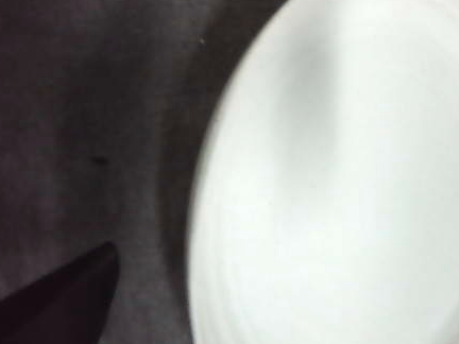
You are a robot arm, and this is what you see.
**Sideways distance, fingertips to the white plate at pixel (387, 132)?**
3.7 cm to the right.

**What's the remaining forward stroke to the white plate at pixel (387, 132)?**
9.1 cm.

